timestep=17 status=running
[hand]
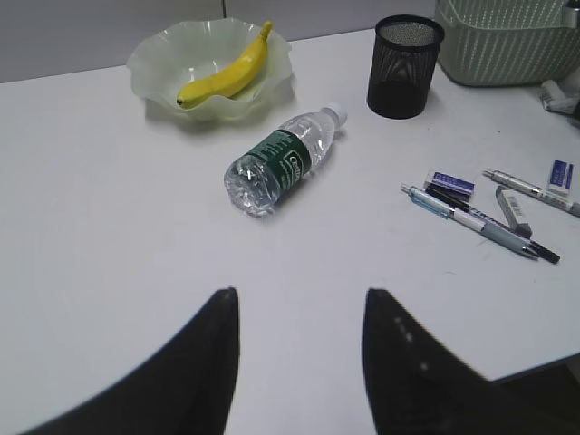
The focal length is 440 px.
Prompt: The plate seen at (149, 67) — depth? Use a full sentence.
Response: The camera's distance to the plate seen at (149, 67) comes out to 23.7 inches.

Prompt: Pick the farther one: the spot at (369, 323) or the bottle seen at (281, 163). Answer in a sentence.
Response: In this photo, of the spot at (369, 323) and the bottle seen at (281, 163), the more distant one is the bottle seen at (281, 163).

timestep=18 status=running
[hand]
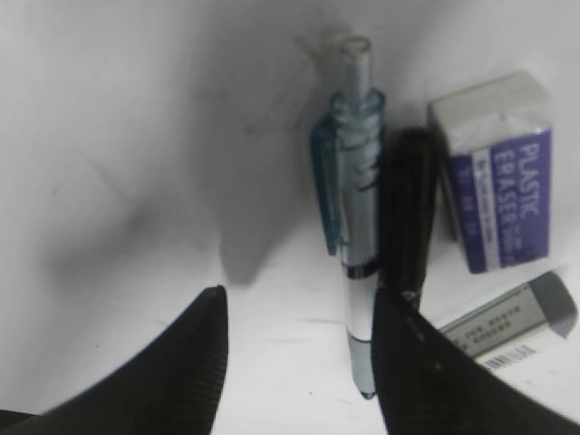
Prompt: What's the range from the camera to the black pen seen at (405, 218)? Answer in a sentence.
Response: The camera is separated from the black pen seen at (405, 218) by 4.0 inches.

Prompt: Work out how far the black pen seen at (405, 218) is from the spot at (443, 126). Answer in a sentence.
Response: From the black pen seen at (405, 218) to the spot at (443, 126) it is 0.9 inches.

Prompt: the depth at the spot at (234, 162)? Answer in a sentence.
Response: From where the picture was taken, the spot at (234, 162) is about 4.1 inches away.

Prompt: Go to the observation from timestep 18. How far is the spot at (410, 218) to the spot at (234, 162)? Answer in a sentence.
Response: From the spot at (410, 218) to the spot at (234, 162) it is 1.7 inches.

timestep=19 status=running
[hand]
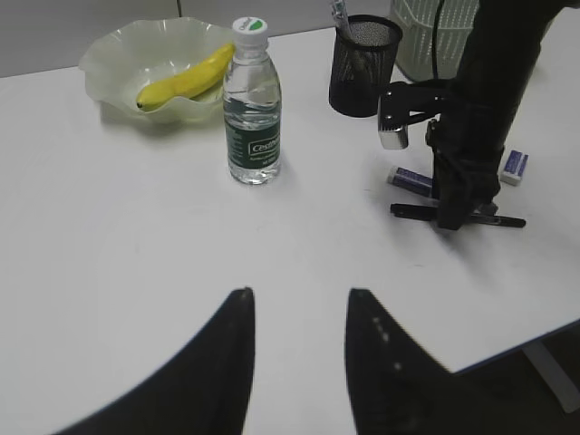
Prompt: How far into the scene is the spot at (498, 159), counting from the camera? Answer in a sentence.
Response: The range from the camera to the spot at (498, 159) is 15.0 inches.

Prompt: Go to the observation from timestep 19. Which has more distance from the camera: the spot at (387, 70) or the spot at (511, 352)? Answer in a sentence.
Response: Between the spot at (511, 352) and the spot at (387, 70), the more distant from the lens is the spot at (387, 70).

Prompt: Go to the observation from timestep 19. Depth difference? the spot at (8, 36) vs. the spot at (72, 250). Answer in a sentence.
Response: The spot at (8, 36) is more remote from the camera than the spot at (72, 250) by 6.0 inches.

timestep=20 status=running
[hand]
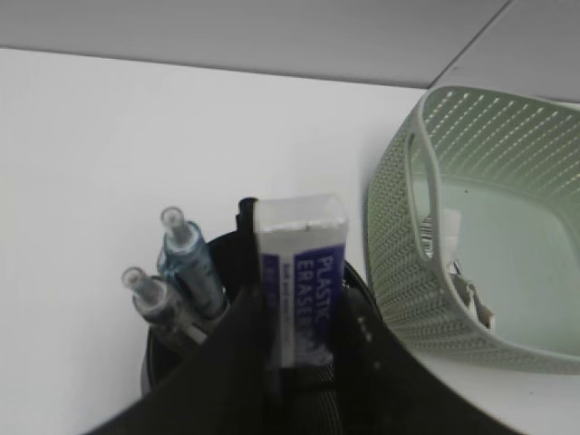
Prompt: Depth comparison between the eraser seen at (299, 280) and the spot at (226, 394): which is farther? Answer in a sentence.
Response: Checking the eraser seen at (299, 280) against the spot at (226, 394), the farther from the camera turns out to be the eraser seen at (299, 280).

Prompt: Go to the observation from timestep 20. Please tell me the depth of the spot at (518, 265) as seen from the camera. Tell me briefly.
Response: The spot at (518, 265) is at a depth of 13.0 inches.

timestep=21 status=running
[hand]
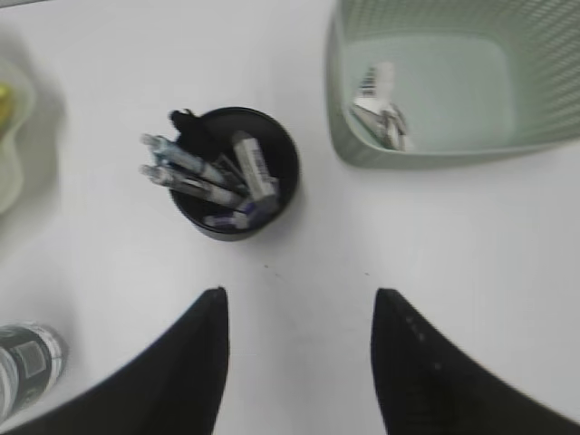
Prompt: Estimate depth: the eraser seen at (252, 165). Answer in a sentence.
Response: The range from the camera to the eraser seen at (252, 165) is 11.6 inches.

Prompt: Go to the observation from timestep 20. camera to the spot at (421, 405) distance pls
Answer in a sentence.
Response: The z-distance from the camera to the spot at (421, 405) is 2.7 inches.

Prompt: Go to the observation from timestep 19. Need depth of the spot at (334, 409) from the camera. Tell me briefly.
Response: The spot at (334, 409) sits 13.4 inches from the camera.

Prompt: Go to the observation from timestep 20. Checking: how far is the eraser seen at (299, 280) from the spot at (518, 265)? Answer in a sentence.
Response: From the eraser seen at (299, 280) to the spot at (518, 265) it is 11.1 inches.

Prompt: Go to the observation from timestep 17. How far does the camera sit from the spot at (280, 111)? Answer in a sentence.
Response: Along the camera's viewing axis, the spot at (280, 111) is 23.4 inches out.

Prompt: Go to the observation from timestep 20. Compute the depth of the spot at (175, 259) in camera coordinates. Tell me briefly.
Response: The spot at (175, 259) sits 4.9 inches from the camera.

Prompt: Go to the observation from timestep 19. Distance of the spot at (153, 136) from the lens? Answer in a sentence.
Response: The spot at (153, 136) has a depth from the camera of 21.5 inches.

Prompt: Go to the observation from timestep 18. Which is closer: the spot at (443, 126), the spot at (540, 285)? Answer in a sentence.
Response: Of the spot at (443, 126) and the spot at (540, 285), the one in front from the camera's view is the spot at (443, 126).

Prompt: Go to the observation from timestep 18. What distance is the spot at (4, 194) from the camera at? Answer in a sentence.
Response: Seen from the camera, the spot at (4, 194) lies at a depth of 4.3 inches.

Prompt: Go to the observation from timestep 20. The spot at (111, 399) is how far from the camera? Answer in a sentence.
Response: The camera is separated from the spot at (111, 399) by 8.4 inches.

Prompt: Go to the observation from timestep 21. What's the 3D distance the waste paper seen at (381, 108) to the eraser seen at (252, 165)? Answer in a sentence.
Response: The waste paper seen at (381, 108) and the eraser seen at (252, 165) sit about 6.4 inches from each other.

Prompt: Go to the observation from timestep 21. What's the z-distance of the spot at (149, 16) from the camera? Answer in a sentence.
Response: The camera sees the spot at (149, 16) at a depth of 15.4 inches.

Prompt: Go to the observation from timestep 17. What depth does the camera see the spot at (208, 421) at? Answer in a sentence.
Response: The spot at (208, 421) appears at a camera distance of 3.5 inches.

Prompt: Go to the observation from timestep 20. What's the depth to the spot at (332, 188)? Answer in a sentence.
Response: The spot at (332, 188) appears at a camera distance of 12.0 inches.

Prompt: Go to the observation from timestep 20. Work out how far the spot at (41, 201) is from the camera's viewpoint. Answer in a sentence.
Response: The photo places the spot at (41, 201) at a depth of 9.5 inches.

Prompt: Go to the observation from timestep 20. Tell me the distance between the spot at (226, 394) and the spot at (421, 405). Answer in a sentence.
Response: The distance from the spot at (226, 394) to the spot at (421, 405) is 1.2 inches.

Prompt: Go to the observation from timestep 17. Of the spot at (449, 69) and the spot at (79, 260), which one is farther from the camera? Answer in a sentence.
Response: Measured from the camera, the farther of the spot at (79, 260) and the spot at (449, 69) is the spot at (449, 69).

